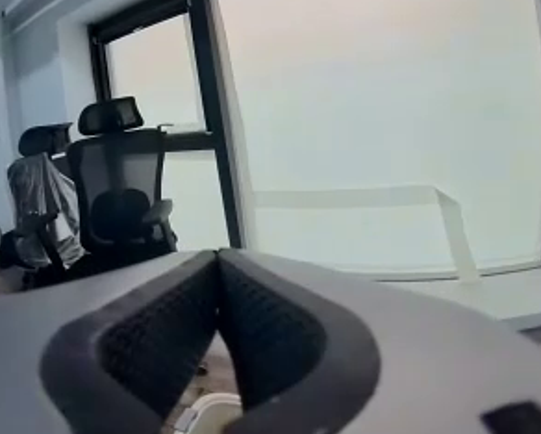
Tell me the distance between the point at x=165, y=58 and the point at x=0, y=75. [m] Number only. 1.40
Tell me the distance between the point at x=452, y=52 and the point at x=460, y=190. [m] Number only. 0.64
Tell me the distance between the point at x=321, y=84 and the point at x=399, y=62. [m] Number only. 0.38
